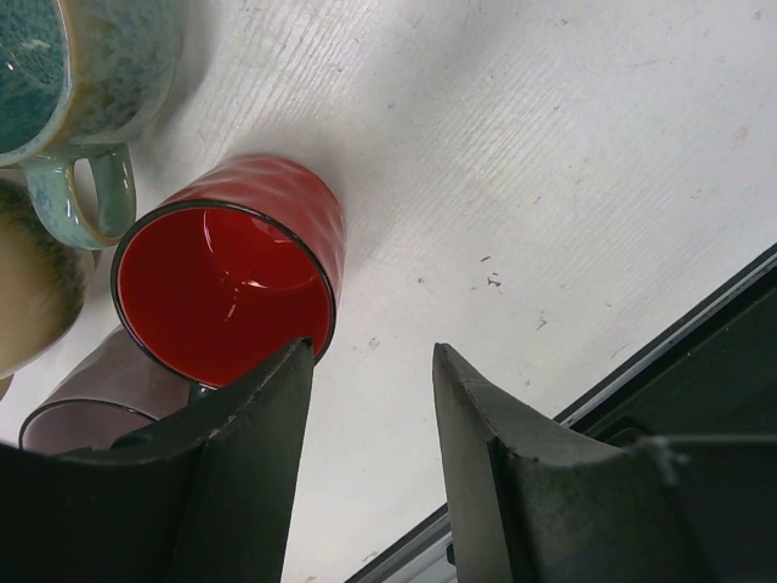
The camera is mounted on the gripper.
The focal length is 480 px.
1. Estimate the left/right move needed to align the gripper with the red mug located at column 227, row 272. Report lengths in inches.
Should be 3.4 in to the left.
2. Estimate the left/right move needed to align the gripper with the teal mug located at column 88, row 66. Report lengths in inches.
Should be 3.5 in to the left.
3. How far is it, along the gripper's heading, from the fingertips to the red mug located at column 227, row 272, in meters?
Roughly 0.097 m.
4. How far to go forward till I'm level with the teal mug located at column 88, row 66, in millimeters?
Approx. 67 mm.
